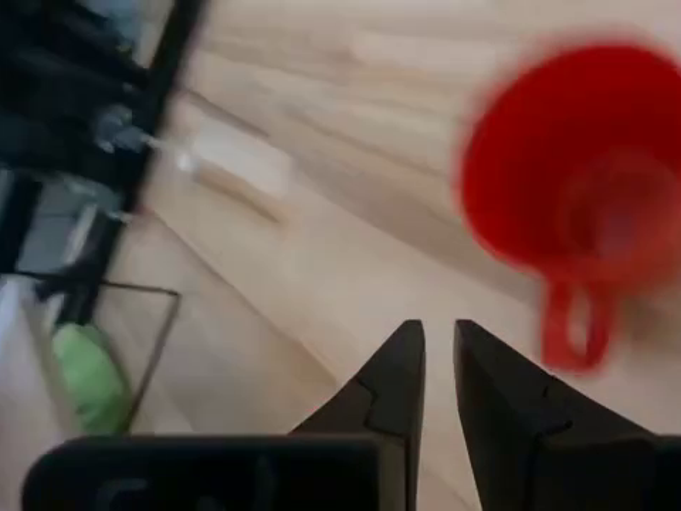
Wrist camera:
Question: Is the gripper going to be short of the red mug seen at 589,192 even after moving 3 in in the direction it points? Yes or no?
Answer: yes

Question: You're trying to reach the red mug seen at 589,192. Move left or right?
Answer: Right, I think.

